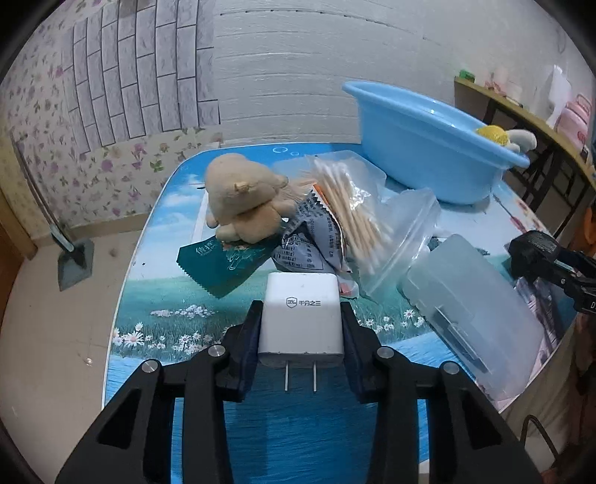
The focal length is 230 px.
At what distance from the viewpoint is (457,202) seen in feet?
0.681

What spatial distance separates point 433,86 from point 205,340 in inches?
39.65

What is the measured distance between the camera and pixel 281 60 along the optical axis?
1.721 ft

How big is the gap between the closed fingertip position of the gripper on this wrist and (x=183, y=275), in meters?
0.083

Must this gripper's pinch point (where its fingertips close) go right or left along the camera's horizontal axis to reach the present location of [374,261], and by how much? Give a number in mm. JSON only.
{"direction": "right", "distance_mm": 40}

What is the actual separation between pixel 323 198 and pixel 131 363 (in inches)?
6.01

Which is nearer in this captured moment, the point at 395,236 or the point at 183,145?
the point at 395,236

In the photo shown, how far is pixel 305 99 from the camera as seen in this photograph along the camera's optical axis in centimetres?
64.1

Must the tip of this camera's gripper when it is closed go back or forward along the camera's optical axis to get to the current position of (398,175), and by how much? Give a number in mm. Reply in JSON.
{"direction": "forward", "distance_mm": 91}

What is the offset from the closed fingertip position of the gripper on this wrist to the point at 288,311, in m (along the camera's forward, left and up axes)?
(-0.028, 0.005, 0.006)

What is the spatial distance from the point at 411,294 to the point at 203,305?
0.130 meters

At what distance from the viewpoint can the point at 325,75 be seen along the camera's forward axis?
22.81 inches

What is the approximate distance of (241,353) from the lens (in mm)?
76

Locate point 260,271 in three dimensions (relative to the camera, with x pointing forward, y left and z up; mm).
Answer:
(149, 26, -15)

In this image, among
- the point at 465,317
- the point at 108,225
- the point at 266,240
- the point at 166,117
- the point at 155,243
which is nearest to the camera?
the point at 465,317

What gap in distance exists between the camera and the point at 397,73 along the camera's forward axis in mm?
572

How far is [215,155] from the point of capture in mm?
271

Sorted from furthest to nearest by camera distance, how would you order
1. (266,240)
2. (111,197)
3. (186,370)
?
1. (111,197)
2. (266,240)
3. (186,370)

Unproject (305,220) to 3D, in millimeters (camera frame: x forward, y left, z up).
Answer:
(127, -3, 16)

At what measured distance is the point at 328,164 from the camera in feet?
0.390

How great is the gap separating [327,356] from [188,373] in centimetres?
5.8

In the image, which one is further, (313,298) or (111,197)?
(111,197)

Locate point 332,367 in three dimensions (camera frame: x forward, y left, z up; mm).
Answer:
(108, -17, -62)

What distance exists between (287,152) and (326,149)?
54 mm

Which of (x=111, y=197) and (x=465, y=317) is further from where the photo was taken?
(x=111, y=197)

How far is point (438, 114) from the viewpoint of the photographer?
0.283 metres

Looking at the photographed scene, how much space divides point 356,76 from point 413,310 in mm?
775
